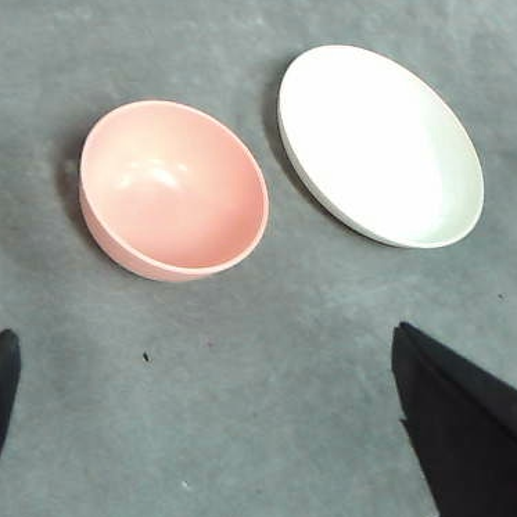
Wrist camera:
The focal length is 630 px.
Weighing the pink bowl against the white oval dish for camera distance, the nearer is the pink bowl.
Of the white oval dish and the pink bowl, the pink bowl is taller.
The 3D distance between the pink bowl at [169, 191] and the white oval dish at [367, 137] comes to 21.1 centimetres.
